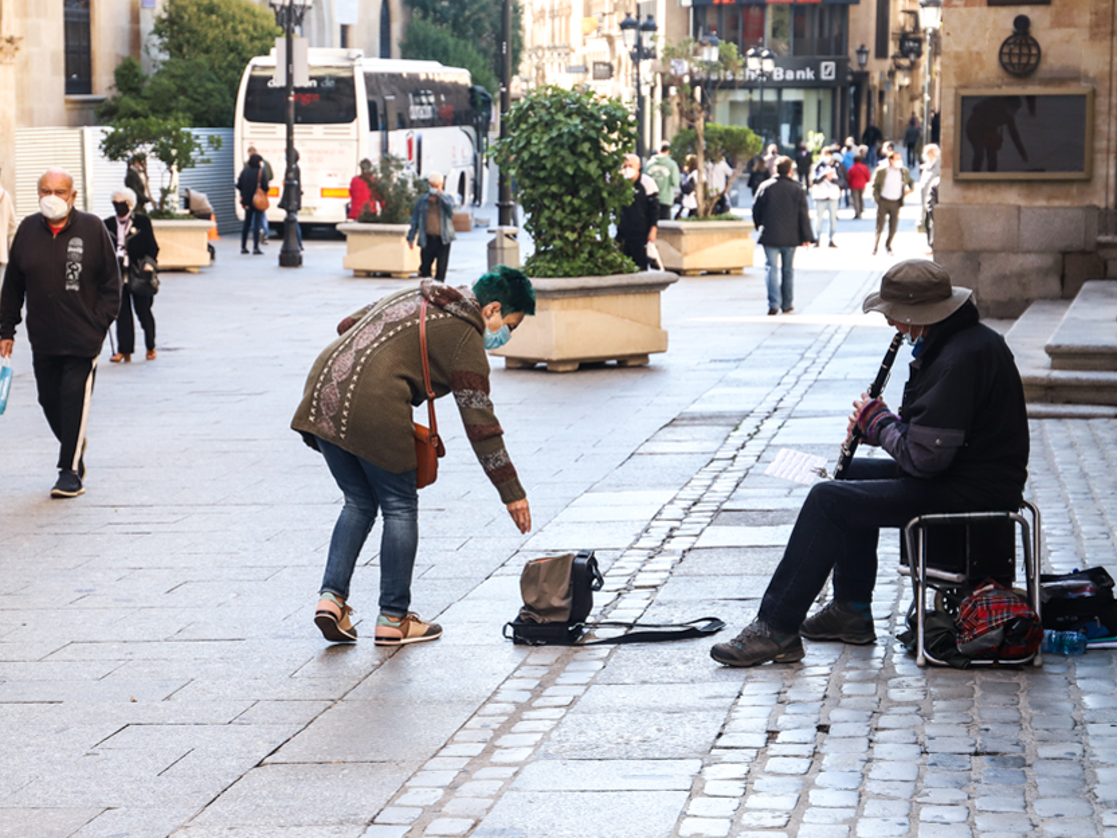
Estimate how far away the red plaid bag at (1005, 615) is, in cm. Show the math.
Edges: (955, 623), (1041, 623)
True span ≈ 27.7 cm
Apparent span = 1041 - 955 = 86 px
Focal length ≈ 1950 px
Depth = focal length × true span / apparent span = 1950 × 27.7 / 86 = 628.1 cm
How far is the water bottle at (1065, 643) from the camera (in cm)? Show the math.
Edges: (1042, 641), (1087, 644)
True span ≈ 15.3 cm
Apparent span = √((1087 - 1042)² + (644 - 641)²) = 45 px
Depth = focal length × true span / apparent span = 1950 × 15.3 / 45 = 663.0 cm
